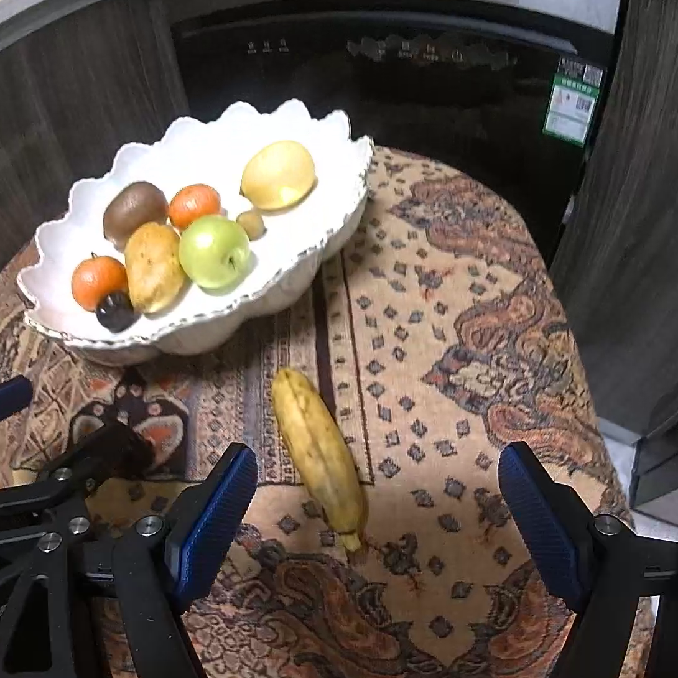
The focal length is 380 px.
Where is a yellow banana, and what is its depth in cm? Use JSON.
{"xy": [307, 427], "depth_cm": 17.0}
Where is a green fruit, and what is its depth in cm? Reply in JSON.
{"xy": [214, 250], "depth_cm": 22.1}
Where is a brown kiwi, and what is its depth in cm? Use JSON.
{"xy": [141, 205], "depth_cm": 25.7}
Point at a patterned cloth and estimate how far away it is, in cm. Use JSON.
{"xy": [435, 339], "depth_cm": 22.8}
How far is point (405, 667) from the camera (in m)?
0.125
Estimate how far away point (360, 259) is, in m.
0.270
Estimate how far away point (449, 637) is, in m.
0.133
